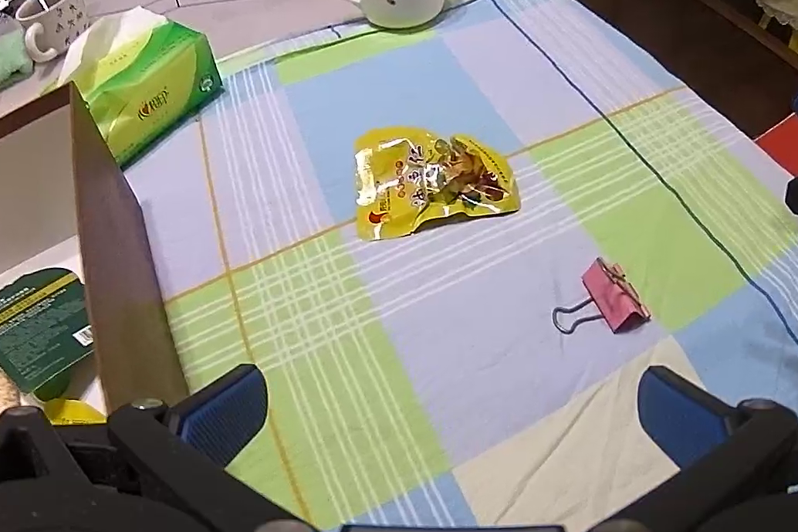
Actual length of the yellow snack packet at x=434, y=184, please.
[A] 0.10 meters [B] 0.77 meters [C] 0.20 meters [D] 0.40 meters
[A]

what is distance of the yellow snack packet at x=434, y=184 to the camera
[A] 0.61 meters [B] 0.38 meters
[B]

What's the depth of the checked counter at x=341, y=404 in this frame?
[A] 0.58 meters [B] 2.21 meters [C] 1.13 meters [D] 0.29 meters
[D]

